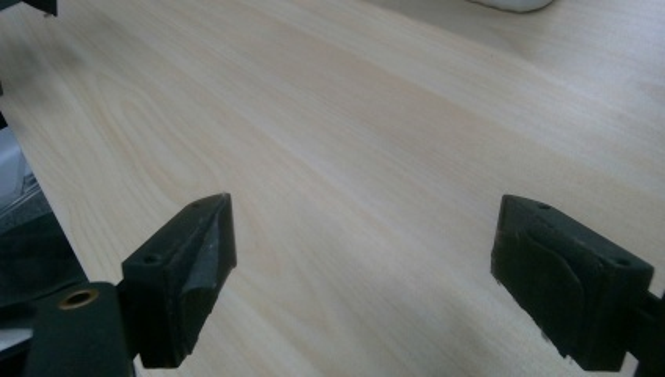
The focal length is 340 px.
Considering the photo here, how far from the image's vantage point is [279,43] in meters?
0.24

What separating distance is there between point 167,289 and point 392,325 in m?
0.09

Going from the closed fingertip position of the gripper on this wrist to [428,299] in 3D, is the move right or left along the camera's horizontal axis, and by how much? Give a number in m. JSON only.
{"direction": "right", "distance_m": 0.029}

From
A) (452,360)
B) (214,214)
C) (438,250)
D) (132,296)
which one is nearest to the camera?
(132,296)

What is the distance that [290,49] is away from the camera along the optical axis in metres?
0.23

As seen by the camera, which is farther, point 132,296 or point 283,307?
point 283,307

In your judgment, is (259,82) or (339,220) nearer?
(339,220)

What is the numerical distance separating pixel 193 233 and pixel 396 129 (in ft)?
0.43

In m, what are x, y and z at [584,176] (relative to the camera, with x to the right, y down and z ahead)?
(0.112, -0.005, 0.151)

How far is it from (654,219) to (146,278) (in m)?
0.18

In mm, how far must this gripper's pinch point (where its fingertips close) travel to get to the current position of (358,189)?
53

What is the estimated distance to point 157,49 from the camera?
0.853 feet

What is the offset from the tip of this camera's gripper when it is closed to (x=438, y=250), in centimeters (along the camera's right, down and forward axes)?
(3.6, 2.0, 3.0)

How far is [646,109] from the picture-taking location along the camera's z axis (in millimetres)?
165

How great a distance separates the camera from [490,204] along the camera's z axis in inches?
5.91

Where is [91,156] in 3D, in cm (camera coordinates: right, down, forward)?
(-14.6, -1.9, 20.6)

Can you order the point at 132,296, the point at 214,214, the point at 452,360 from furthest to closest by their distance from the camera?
1. the point at 452,360
2. the point at 214,214
3. the point at 132,296

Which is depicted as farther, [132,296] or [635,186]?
[635,186]

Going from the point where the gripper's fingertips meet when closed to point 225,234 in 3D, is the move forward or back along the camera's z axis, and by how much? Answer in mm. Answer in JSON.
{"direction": "back", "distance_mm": 21}

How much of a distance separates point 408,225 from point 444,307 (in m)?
0.04

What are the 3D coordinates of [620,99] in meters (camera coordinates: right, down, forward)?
(0.145, -0.045, 0.170)

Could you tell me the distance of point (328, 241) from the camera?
153 millimetres

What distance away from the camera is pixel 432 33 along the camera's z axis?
0.723 feet

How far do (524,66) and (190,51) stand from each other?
0.23 meters

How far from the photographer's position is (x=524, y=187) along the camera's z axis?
152 millimetres

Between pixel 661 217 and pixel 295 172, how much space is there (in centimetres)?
15.7

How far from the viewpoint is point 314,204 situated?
16.4 centimetres
